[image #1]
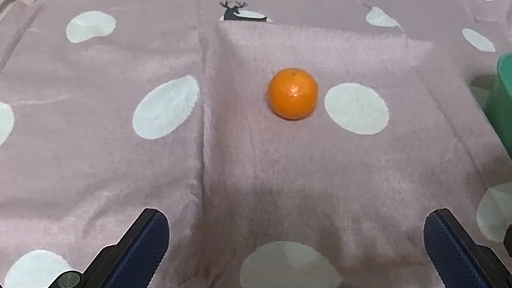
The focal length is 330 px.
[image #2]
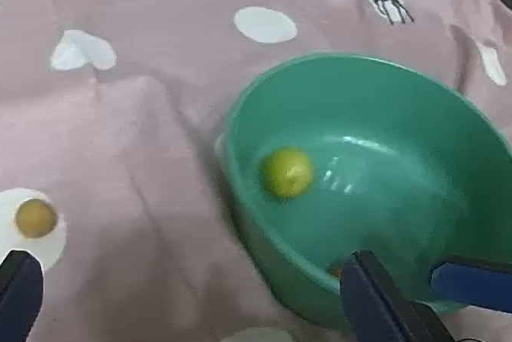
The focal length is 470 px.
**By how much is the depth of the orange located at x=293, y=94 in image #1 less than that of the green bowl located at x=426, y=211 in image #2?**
0.054 m

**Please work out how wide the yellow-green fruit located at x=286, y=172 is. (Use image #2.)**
0.037 m

